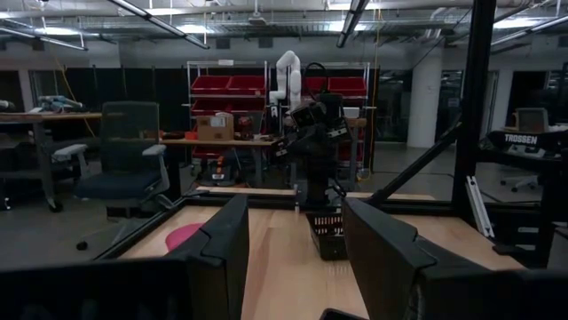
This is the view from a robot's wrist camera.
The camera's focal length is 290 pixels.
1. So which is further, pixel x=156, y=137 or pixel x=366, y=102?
Pixel x=366, y=102
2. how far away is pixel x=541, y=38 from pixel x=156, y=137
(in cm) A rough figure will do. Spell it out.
Six hundred thirty-six centimetres
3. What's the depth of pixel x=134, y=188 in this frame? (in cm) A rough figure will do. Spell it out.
Two hundred seven centimetres
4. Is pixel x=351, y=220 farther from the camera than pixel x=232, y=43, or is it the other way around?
Pixel x=232, y=43
